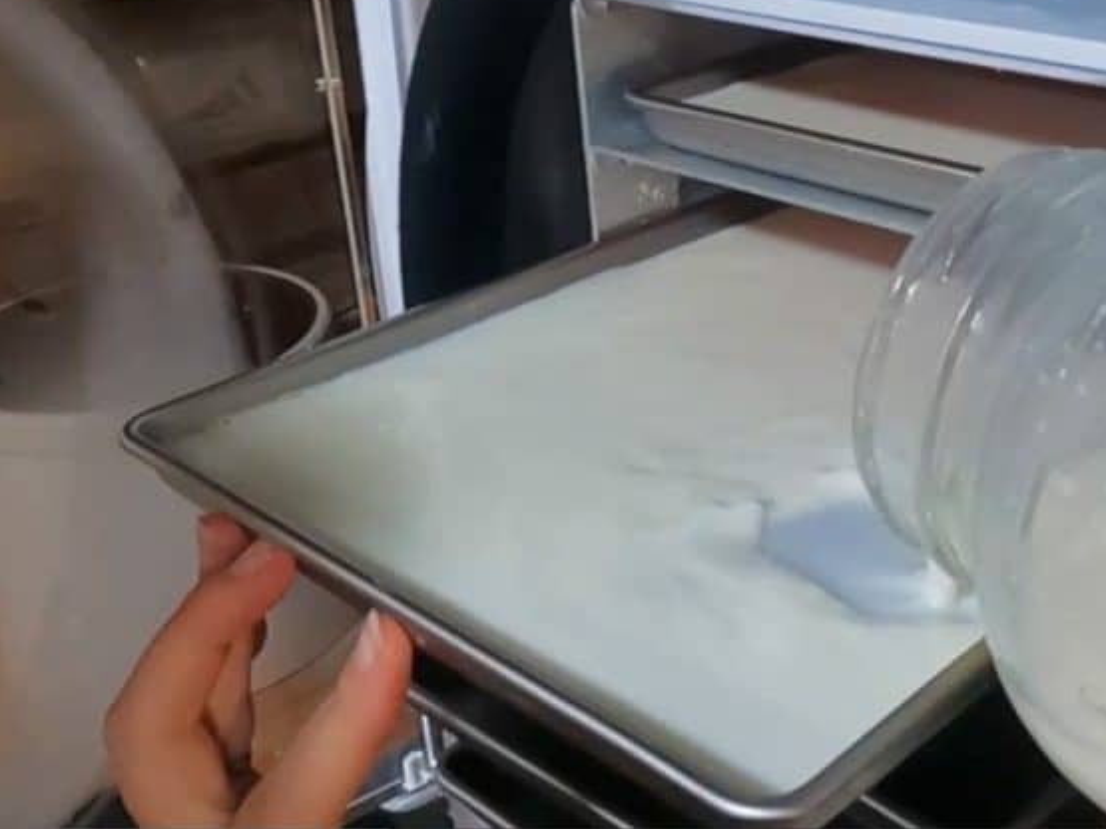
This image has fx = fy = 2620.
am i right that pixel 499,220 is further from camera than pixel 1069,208 yep
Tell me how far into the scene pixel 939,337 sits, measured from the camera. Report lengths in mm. 650 millimetres
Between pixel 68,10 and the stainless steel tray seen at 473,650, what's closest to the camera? the stainless steel tray seen at 473,650
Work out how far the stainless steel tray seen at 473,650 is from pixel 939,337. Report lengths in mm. 136 millimetres
